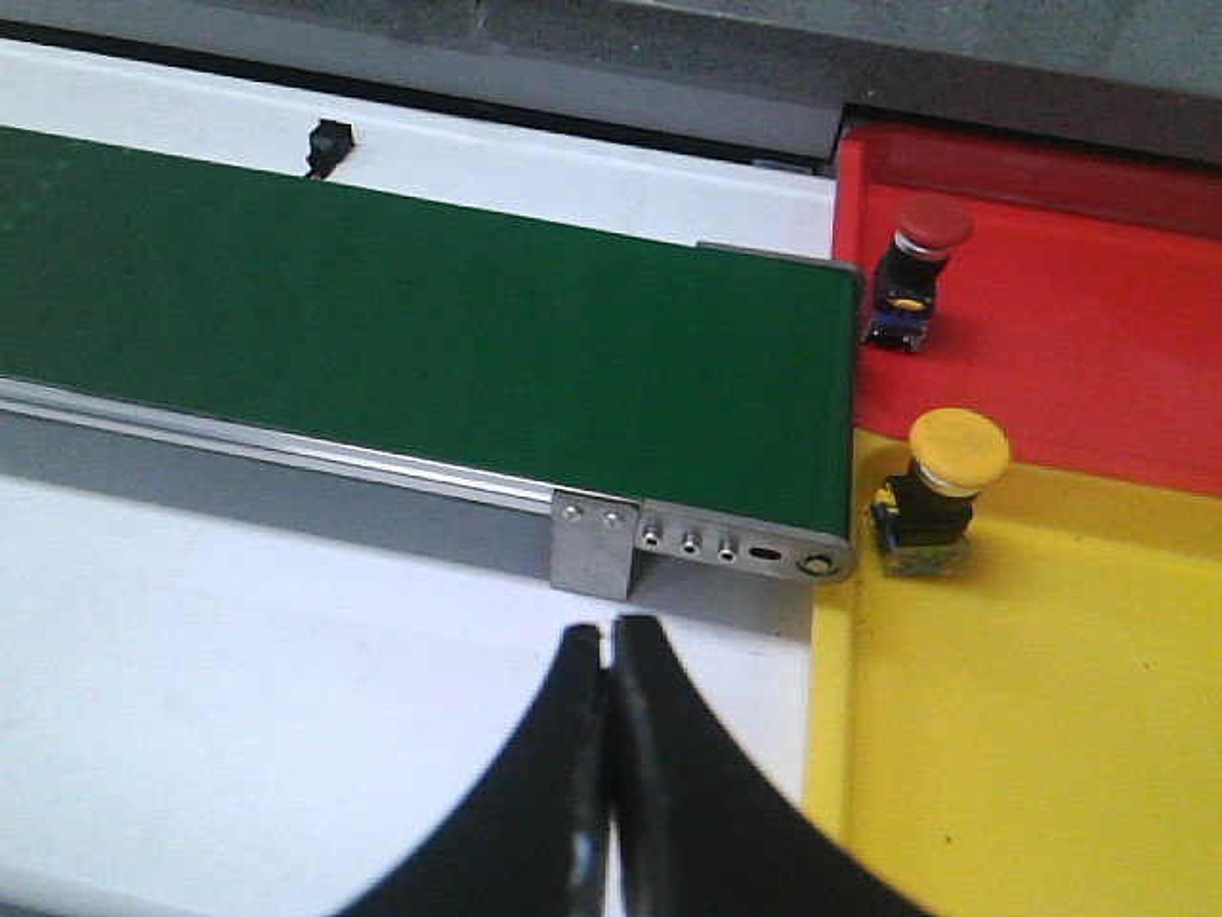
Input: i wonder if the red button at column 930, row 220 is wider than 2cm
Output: Yes.
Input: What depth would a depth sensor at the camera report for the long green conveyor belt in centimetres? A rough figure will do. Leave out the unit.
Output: 40
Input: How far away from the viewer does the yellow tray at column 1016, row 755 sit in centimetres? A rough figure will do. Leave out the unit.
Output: 36
